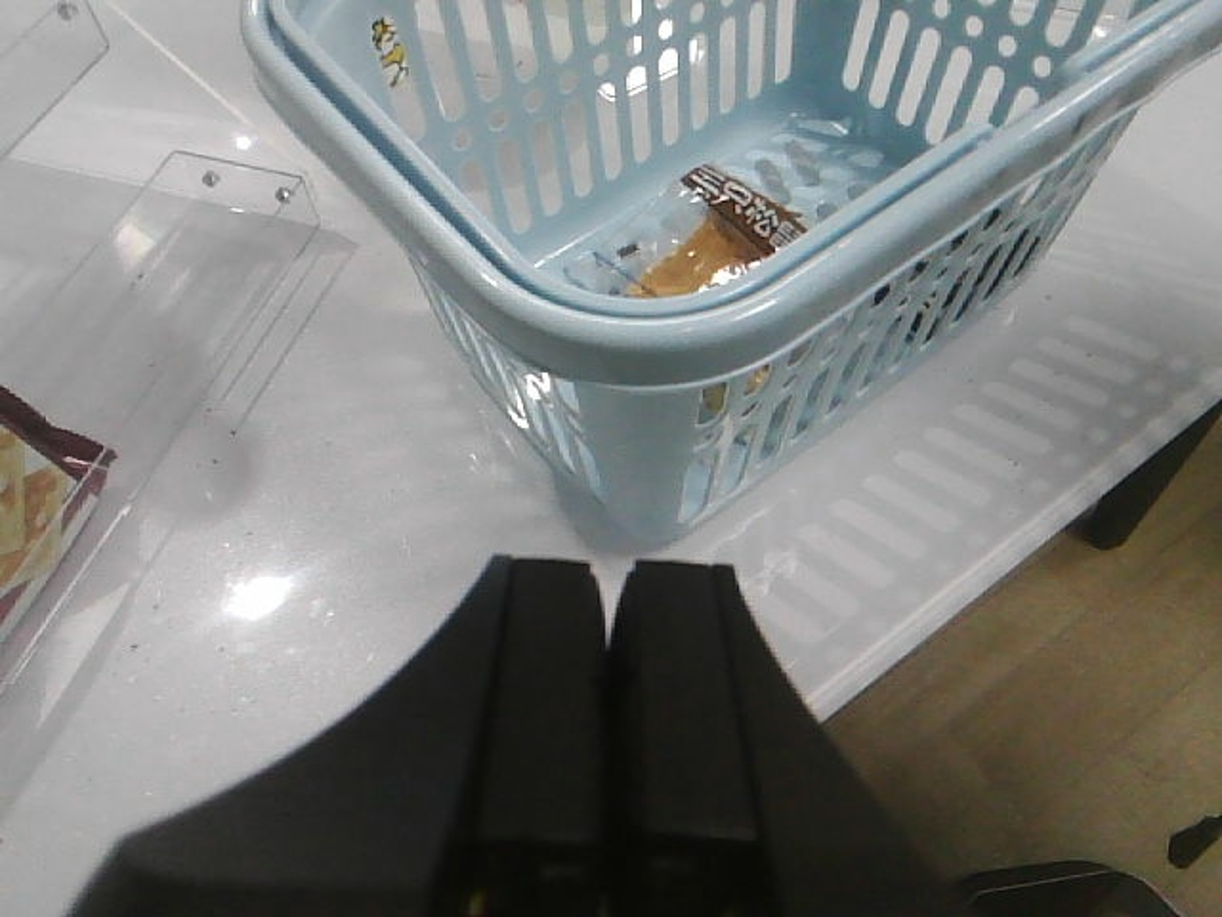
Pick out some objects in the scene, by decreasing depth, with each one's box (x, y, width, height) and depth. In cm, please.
1. clear acrylic tray: [0, 0, 346, 766]; 48.4 cm
2. brown snack package: [628, 164, 178, 132]; 39.2 cm
3. brown snack package: [0, 388, 115, 246]; 37.9 cm
4. light blue plastic basket: [244, 0, 978, 539]; 36.8 cm

